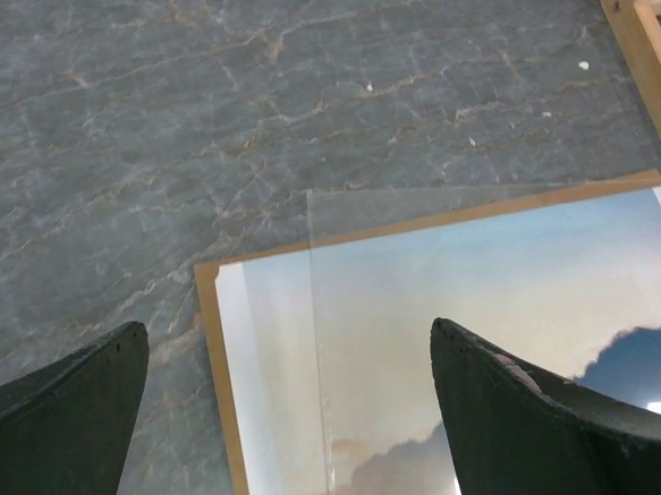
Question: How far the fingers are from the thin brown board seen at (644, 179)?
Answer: Around 0.291 m

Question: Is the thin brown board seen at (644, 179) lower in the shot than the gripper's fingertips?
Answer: No

